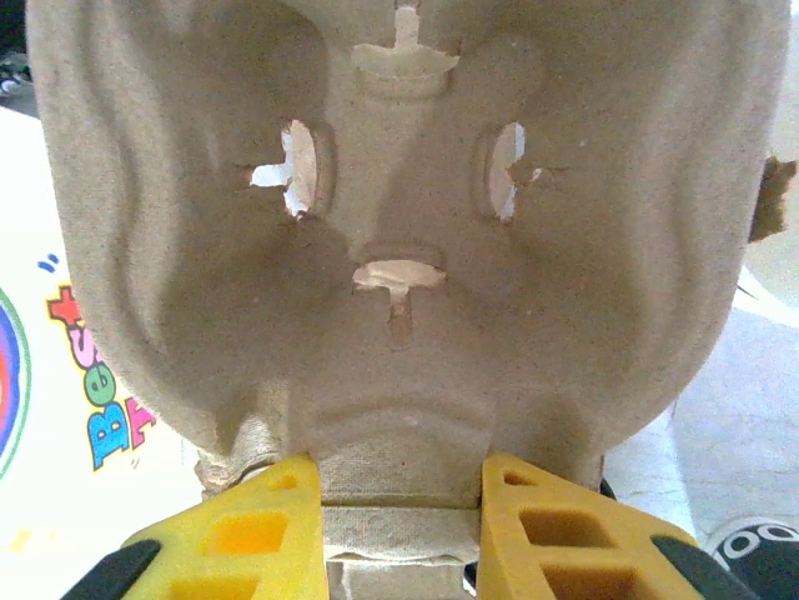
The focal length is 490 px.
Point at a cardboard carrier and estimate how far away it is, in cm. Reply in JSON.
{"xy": [400, 238], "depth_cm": 11.6}
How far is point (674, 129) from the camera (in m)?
0.075
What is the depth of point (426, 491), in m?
0.089
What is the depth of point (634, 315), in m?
0.085
